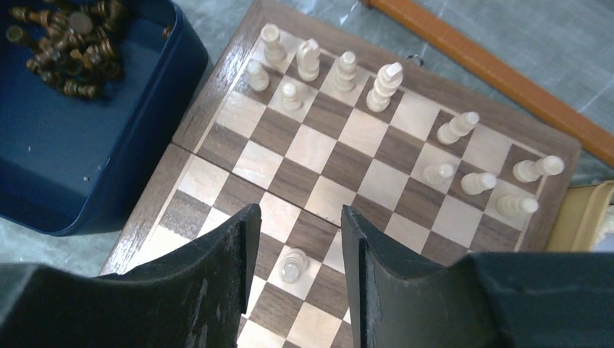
Question: Any idea how far the point at (75, 115) is from the point at (244, 330)?
[A] 41.8 cm
[B] 23.3 cm
[C] 75.1 cm
[D] 135.1 cm
Answer: B

Question: the camera and the point at (75, 115) more than 48 cm apart?
[A] Yes
[B] No
Answer: B

Question: Depth to the point at (353, 119), please.
[A] 109.0 cm
[B] 51.8 cm
[C] 229.3 cm
[D] 24.6 cm
Answer: D

Question: Give the depth of the point at (40, 172) relative to the camera.
[A] 49.1 cm
[B] 26.5 cm
Answer: B

Question: how far is it the point at (327, 51) to the point at (353, 119)
[A] 12.0 cm
[B] 23.4 cm
[C] 6.1 cm
Answer: C

Question: Work out how far the point at (244, 330) is from the camera's viewpoint.
[A] 12.6 cm
[B] 40.2 cm
[C] 22.5 cm
[D] 71.7 cm
Answer: C

Question: What is the distance between the camera and the point at (310, 170)?
[A] 11.7 cm
[B] 24.0 cm
Answer: B

